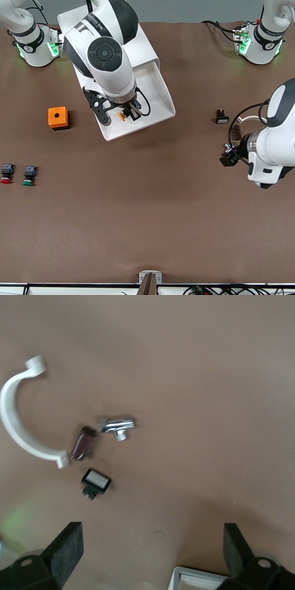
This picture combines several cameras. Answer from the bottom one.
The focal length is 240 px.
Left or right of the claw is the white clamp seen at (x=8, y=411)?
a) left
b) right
a
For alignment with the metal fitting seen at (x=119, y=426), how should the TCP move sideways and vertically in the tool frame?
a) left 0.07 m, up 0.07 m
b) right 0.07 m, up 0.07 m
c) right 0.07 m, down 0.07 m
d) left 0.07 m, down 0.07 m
a
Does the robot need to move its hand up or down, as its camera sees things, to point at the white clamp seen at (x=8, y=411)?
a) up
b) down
a
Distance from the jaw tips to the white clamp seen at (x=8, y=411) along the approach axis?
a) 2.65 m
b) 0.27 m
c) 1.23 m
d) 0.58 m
b
